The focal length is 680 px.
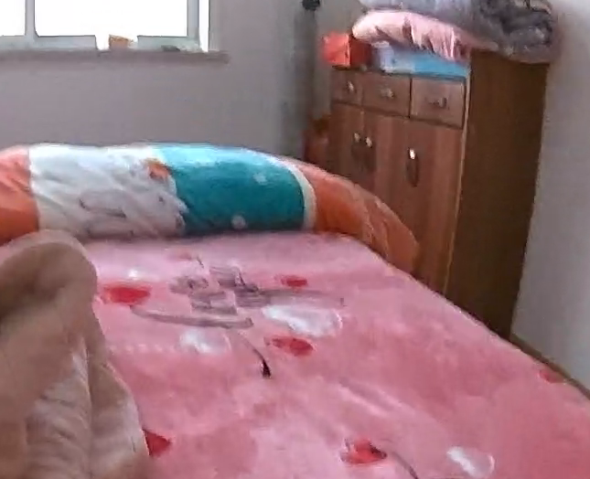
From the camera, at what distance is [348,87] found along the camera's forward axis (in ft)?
7.737

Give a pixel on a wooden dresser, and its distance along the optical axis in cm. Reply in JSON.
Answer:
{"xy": [431, 164], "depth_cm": 192.6}

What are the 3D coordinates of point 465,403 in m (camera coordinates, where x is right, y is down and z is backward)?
(0.165, 0.146, -0.614)

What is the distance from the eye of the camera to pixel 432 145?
6.258 ft

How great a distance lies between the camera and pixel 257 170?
118.6 centimetres

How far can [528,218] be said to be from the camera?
1.931 metres

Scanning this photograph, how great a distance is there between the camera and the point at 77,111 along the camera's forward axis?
2671 mm

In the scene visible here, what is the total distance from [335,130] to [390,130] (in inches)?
15.61

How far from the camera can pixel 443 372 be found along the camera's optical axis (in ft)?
2.226

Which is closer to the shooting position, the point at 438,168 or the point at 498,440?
the point at 498,440

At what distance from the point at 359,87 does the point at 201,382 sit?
180.9 centimetres

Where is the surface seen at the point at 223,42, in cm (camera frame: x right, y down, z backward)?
(-26.8, -84.4, -281.2)

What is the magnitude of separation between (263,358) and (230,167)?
558mm

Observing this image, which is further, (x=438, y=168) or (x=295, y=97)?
(x=295, y=97)

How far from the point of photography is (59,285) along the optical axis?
0.365 m

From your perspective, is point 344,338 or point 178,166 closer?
point 344,338

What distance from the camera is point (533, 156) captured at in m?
1.878

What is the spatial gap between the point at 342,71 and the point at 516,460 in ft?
6.610
